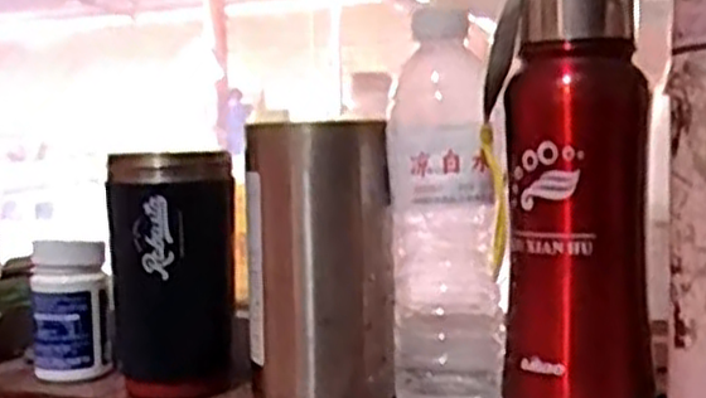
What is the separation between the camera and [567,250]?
443 millimetres

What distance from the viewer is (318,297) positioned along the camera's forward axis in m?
0.507

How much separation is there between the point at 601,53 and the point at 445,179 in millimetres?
98

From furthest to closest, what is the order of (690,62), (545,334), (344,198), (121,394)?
(121,394), (344,198), (545,334), (690,62)

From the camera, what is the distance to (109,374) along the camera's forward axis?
0.585 m

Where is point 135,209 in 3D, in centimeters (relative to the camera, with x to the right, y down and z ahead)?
(-12.3, 0.6, 52.4)

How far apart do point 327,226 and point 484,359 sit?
4.58 inches

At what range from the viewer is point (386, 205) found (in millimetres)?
505

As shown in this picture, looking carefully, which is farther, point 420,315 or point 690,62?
point 420,315

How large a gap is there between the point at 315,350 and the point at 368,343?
2.9 cm

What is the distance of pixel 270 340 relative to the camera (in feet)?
1.673

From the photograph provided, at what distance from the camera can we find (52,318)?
0.567 m

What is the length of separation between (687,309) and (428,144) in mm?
147

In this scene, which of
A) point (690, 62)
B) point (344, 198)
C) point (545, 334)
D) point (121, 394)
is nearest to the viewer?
point (690, 62)

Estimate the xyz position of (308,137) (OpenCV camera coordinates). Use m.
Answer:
(-0.024, -0.033, 0.502)

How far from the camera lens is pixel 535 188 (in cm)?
44.3

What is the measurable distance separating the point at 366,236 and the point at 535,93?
0.120m

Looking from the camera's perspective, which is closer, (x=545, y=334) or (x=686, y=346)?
(x=686, y=346)

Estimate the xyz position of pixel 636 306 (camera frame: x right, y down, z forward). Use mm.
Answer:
(138, 52, 454)

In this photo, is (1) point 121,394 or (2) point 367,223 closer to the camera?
(2) point 367,223

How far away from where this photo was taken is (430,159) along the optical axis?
1.560 feet

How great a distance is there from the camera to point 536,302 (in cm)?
45.5

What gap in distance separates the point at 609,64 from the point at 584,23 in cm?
2.4
